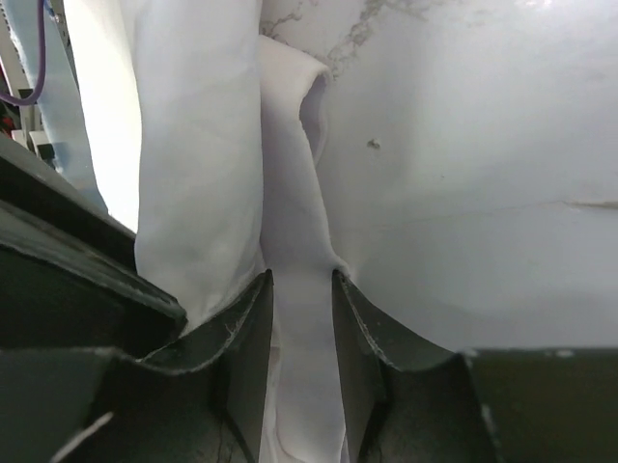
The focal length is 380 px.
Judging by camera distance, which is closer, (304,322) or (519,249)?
(519,249)

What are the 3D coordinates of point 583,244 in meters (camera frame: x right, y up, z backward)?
(0.061, -0.003, -0.083)

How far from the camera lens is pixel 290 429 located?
185 mm

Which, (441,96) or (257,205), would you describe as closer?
(441,96)

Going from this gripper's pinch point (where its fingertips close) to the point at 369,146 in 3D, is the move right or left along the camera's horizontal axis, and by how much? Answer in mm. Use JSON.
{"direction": "right", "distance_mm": 22}

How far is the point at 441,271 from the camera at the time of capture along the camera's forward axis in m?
0.114

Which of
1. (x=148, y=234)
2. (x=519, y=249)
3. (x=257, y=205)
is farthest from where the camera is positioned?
(x=257, y=205)

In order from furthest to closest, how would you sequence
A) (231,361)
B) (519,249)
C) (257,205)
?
(257,205)
(519,249)
(231,361)

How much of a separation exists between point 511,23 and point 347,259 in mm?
91

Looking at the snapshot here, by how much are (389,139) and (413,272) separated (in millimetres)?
43

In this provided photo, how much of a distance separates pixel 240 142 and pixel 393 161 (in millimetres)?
50

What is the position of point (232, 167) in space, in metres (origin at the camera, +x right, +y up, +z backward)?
(-0.025, 0.021, -0.124)

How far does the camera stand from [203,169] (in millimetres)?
120

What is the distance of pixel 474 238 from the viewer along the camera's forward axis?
0.337 ft

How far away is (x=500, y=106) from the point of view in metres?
0.088

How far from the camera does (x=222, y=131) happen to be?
0.396 ft

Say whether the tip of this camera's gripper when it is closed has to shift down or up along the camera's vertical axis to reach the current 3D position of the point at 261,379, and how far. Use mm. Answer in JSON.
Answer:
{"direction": "down", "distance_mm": 20}

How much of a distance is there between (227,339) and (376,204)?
0.068 m

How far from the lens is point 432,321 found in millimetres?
122

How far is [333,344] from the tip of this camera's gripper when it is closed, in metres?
0.038

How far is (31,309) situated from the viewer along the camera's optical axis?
6.9cm

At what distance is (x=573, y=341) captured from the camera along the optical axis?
9.0 cm

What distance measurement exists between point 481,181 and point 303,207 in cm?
6.8

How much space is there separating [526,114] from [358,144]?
0.053 meters

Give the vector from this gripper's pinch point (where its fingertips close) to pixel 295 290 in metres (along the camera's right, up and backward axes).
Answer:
(-0.003, -0.005, -0.016)

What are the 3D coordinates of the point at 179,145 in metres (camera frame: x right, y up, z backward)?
(-0.040, 0.027, -0.118)

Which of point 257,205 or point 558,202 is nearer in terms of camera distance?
point 558,202
